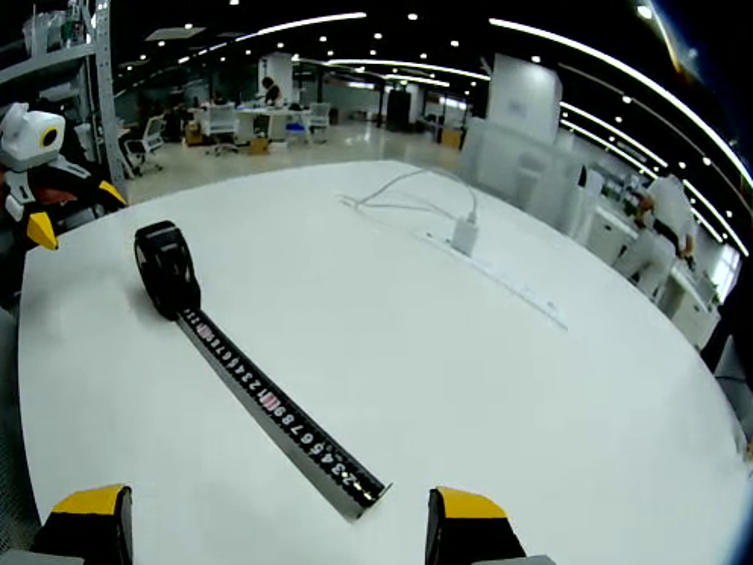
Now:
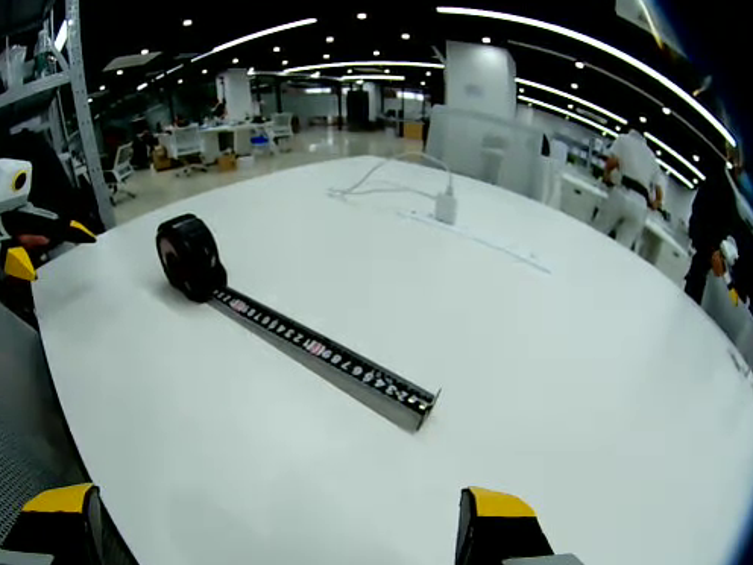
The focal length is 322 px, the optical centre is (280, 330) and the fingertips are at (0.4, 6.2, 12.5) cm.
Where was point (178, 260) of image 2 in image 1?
[152, 271]
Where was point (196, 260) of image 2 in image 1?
[166, 276]
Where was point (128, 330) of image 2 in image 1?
[98, 337]
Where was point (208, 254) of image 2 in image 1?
[179, 271]
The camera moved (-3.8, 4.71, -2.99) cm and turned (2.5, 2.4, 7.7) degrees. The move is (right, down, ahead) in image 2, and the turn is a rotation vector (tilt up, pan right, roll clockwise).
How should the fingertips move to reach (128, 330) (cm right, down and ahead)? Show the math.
Match in image 1: (98, 337)
Lens distortion: too large to triangulate
Depth by eye ≈ 29.8 cm
Right of the camera ≈ -15.3 cm
Down from the camera ≈ 0.0 cm
From the fingertips = (right, down, depth) - fingertips = (-15.3, 0.0, 29.8) - (0.4, 6.2, 12.5) = (-15.7, -6.2, 17.3) cm
Between the fingers? no
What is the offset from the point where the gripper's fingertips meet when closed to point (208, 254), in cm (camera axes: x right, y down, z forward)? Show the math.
Match in image 1: (179, 271)
Lens distortion: small
With the camera's turn undone = (179, 271) rotated by (-2.5, -2.4, -7.7) degrees = (159, 300)
Parallax in x = 159 - 208 = -49 px
Pixels from centre = 159 - 280 = -121 px
Depth = (focal length * move right - pixels from centre * move ahead) / parallax = (322 * (-3.8) - (-121) * (-2.99)) / (-49) = (-1223.6 - 361.79) / (-49) = -1585.39 / (-49) = 32.4 cm
Right of the camera ≈ -7.5 cm
Down from the camera ≈ -7.9 cm
From the fingertips = (right, down, depth) - fingertips = (-7.5, -7.9, 32.4) - (0.4, 6.2, 12.5) = (-7.9, -14.1, 19.9) cm
Between the fingers? no
